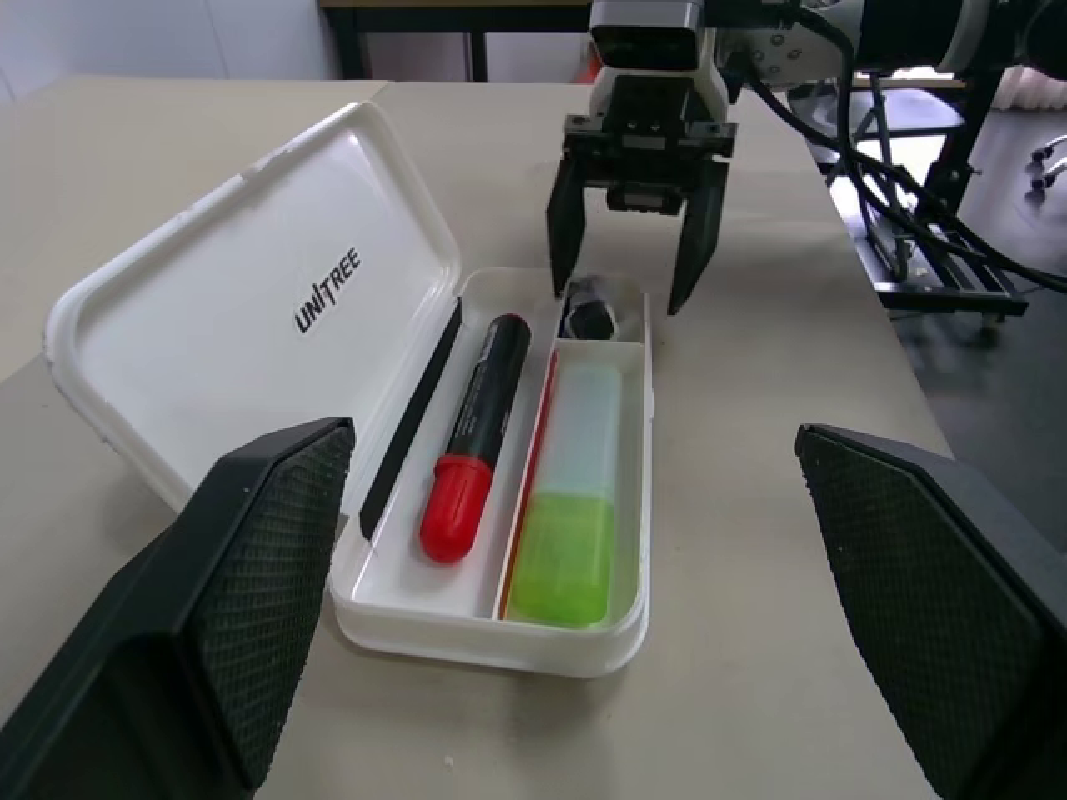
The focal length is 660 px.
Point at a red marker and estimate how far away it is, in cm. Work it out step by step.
Location: (464, 467)
Opposite edges: (452, 431), (500, 445)
Size in the image = sqrt((500 - 452)^2 + (445 - 431)^2) = 50 px
Real size ≈ 1.6 cm
Depth = focal length * real size / size in the image = 660 * 1.6 / 50 = 21.1 cm
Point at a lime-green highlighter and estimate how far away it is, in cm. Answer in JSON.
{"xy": [561, 579], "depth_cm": 17.1}
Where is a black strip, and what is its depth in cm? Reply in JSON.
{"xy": [387, 475], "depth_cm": 20.8}
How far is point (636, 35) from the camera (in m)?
0.251
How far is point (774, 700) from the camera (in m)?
0.152
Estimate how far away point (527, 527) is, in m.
0.189
